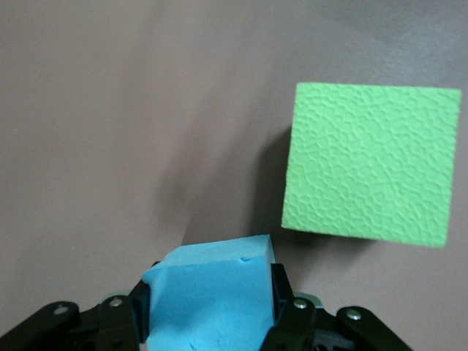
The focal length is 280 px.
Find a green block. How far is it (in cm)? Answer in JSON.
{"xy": [373, 150], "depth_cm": 11.0}
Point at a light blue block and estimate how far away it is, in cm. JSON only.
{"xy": [212, 294], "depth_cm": 11.6}
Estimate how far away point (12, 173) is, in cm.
20.7
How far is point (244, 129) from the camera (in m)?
0.179
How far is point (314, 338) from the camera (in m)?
0.103
